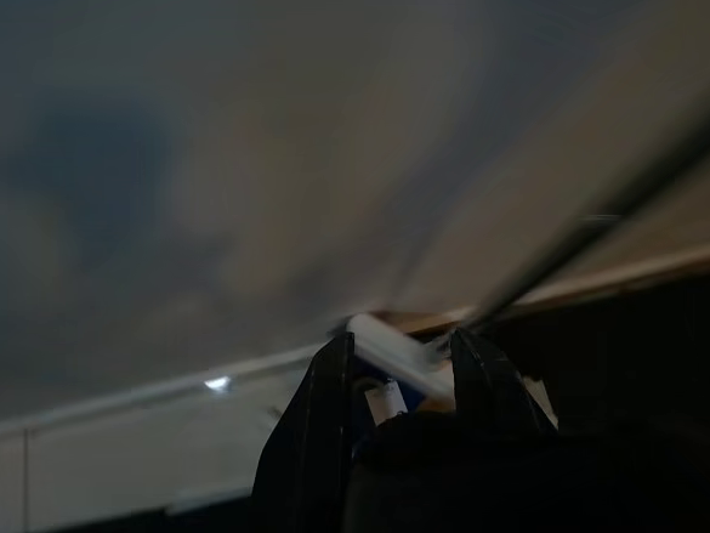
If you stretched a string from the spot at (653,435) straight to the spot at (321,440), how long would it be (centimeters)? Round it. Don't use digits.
Five centimetres.

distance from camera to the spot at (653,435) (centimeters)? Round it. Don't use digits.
Six centimetres.

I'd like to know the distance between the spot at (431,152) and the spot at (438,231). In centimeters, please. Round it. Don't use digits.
Ten centimetres.

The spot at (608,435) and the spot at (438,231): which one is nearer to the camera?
The spot at (608,435).

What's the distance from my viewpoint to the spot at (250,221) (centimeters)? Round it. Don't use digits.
Thirty-one centimetres.

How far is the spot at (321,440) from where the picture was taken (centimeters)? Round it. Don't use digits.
Eight centimetres.

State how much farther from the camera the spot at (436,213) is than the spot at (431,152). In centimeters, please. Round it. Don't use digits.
Six centimetres.

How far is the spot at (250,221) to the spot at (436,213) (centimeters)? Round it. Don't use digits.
Thirteen centimetres.

